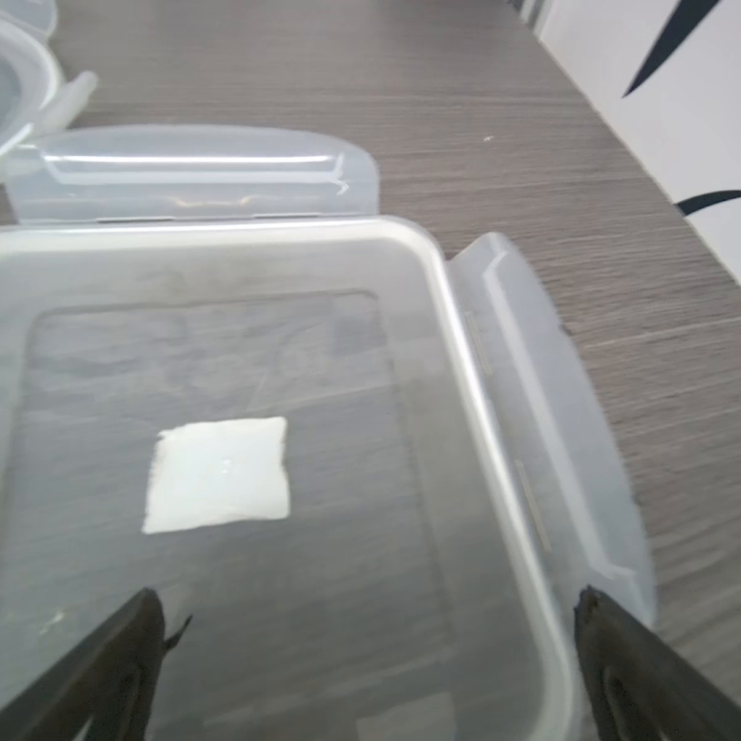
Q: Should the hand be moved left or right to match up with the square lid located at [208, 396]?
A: left
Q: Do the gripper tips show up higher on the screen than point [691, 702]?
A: yes
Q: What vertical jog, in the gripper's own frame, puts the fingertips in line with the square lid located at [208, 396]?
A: up: 2.1 cm
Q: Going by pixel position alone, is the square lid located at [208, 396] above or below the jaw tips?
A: above
